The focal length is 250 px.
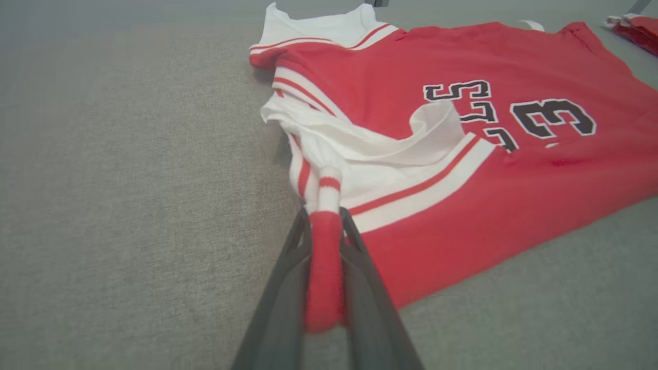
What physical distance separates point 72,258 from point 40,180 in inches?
2.72

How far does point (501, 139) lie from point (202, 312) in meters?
0.22

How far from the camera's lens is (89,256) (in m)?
0.13

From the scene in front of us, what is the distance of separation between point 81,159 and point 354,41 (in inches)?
9.52

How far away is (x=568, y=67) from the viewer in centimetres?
26.2

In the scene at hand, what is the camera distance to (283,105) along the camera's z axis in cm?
15.7

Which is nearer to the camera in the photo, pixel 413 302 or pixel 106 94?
pixel 413 302

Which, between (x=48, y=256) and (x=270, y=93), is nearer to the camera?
(x=48, y=256)

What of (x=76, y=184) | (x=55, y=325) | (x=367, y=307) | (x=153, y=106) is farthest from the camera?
(x=153, y=106)

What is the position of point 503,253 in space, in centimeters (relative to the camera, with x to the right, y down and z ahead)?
(10.1, 4.3, 14.4)

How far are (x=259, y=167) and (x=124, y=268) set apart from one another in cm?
9.0

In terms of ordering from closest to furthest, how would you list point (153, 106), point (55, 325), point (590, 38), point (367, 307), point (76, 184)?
point (367, 307) → point (55, 325) → point (76, 184) → point (153, 106) → point (590, 38)

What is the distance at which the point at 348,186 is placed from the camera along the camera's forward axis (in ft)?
0.44

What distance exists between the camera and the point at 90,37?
0.912ft

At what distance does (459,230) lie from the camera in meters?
0.14

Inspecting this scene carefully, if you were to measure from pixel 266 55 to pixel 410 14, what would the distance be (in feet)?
0.74

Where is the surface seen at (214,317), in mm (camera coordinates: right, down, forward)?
(-55, 67, 122)

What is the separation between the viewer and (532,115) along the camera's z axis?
0.21 meters

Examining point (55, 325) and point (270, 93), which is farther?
point (270, 93)

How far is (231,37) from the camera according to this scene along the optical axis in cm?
27.6

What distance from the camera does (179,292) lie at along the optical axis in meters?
0.13

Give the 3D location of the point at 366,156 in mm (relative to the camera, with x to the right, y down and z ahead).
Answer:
(23, -13, 150)

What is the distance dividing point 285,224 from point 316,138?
0.05 metres
